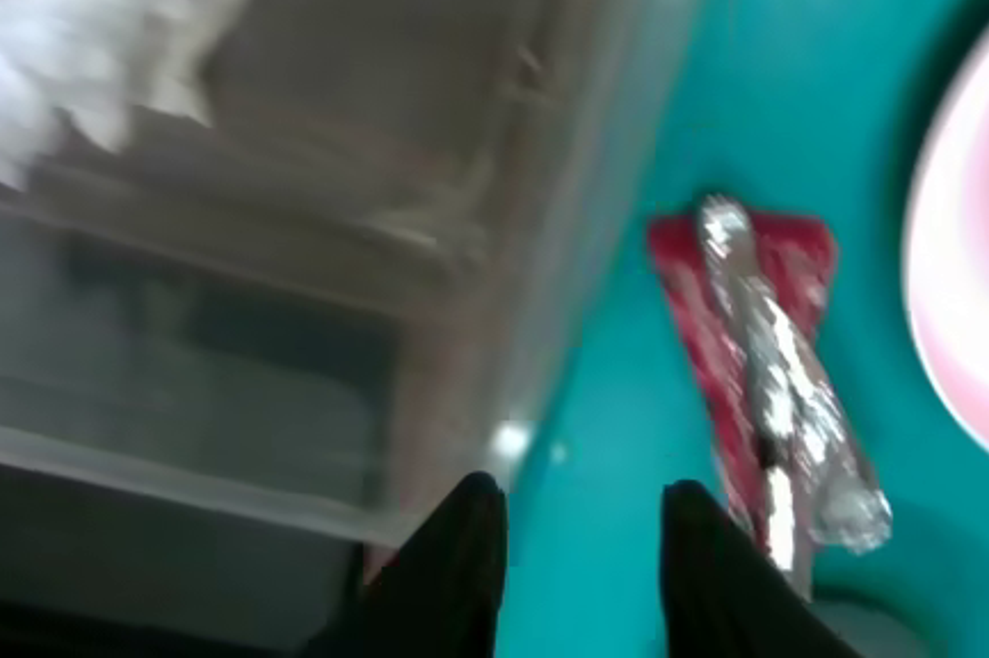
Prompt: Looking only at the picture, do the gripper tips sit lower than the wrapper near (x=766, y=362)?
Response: yes

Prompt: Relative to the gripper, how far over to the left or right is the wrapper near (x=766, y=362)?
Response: 5.0 centimetres right

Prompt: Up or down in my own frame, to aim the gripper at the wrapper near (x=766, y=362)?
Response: down

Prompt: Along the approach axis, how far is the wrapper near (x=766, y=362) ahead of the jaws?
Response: approx. 9.7 centimetres

